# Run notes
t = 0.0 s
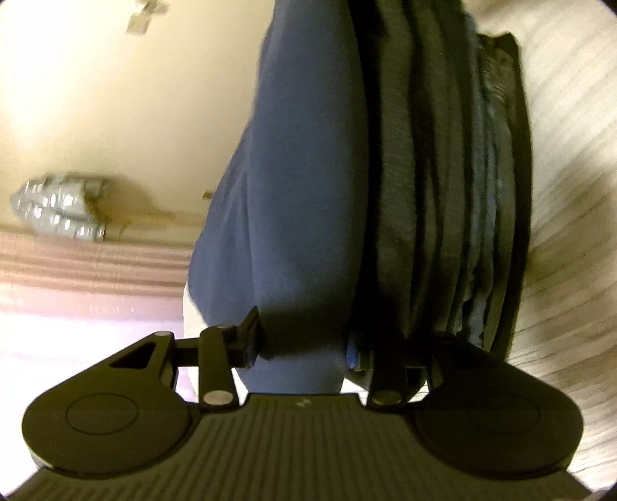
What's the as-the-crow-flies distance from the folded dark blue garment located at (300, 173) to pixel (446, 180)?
3.1 inches.
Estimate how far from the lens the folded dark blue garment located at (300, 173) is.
4.0 inches.
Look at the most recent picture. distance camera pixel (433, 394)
2.2 inches.
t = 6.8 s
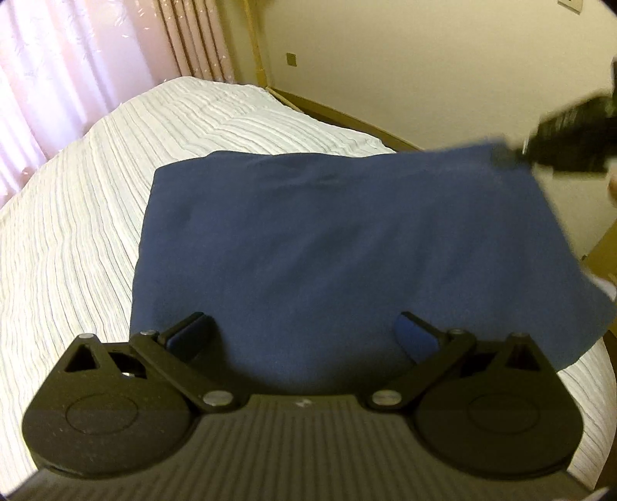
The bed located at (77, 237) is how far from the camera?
15.2 inches.
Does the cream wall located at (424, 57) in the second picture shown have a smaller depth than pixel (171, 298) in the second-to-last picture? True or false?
True.
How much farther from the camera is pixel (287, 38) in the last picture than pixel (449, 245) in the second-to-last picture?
42.7 inches.
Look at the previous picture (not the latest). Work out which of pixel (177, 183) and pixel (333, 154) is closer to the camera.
Pixel (333, 154).
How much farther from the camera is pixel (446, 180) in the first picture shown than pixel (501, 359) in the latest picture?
2.4 inches.
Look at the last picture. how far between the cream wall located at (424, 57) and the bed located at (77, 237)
48.2 inches.
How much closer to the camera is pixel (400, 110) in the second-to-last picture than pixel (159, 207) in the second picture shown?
2.1 inches.
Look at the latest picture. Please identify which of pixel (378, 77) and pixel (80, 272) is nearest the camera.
Pixel (80, 272).
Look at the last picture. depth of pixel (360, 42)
39.0 inches.
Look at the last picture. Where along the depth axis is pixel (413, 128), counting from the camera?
45.2 inches.
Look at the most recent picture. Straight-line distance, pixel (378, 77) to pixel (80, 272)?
50.1 inches.
